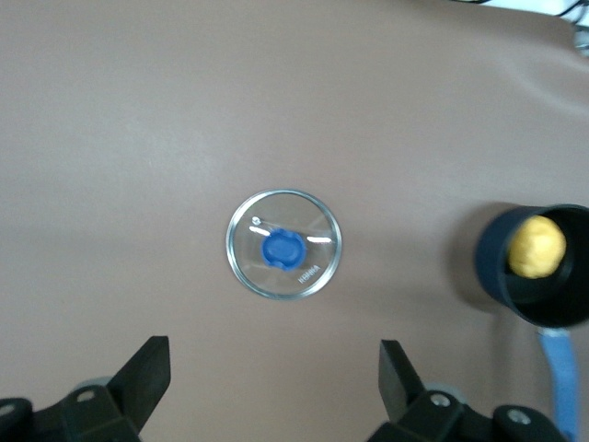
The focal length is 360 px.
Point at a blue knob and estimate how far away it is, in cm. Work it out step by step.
Pixel: (282, 246)
Edge pixels: (262, 242), (305, 256)
Size in the image = √((305 − 262)² + (256 − 242)²) = 45 px
Real size ≈ 6.1 cm
Distance from the camera = focal length × real size ÷ size in the image = 360 × 6.1 ÷ 45 = 48.8 cm
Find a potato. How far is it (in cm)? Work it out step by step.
Pixel: (538, 244)
Edge pixels: (523, 276), (551, 220)
Size in the image = √((551 − 523)² + (276 − 220)²) = 63 px
Real size ≈ 8.7 cm
Distance from the camera = focal length × real size ÷ size in the image = 360 × 8.7 ÷ 63 = 49.7 cm
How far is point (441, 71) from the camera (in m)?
0.54
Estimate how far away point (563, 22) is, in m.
0.54
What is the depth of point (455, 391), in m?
0.57
